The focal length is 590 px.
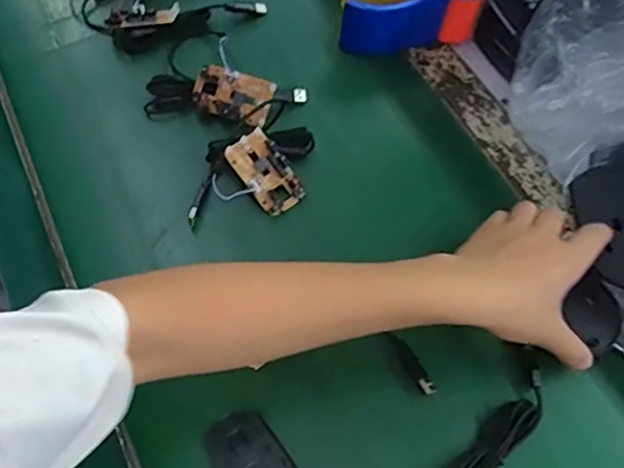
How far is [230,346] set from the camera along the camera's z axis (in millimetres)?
379

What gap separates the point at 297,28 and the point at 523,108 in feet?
0.837

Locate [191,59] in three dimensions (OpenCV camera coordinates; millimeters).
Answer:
(-133, -190, 644)

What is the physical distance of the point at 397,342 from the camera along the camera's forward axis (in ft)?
1.606

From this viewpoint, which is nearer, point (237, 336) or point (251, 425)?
point (237, 336)

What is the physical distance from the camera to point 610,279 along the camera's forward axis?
548 millimetres

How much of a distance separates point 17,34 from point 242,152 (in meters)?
0.323

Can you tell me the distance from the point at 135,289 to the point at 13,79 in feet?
1.363

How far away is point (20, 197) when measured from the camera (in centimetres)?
56.5

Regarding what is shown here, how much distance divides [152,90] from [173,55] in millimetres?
63

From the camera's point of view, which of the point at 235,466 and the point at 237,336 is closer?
the point at 237,336

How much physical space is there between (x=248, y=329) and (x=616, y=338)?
1.006ft

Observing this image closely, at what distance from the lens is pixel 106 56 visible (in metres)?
0.645

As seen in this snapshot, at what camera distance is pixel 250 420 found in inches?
17.66

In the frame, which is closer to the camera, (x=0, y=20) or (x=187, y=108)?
(x=187, y=108)

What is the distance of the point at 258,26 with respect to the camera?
0.669 metres

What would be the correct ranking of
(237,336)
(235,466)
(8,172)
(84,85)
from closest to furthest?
(237,336) < (235,466) < (8,172) < (84,85)

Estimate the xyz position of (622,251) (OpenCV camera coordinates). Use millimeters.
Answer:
(268, 16, 551)

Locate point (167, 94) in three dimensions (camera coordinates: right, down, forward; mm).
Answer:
(-150, -143, 604)

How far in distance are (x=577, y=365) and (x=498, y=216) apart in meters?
0.129

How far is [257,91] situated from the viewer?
23.43 inches

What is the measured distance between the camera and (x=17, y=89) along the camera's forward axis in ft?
2.097

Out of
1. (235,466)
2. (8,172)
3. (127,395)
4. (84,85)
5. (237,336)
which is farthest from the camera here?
(84,85)
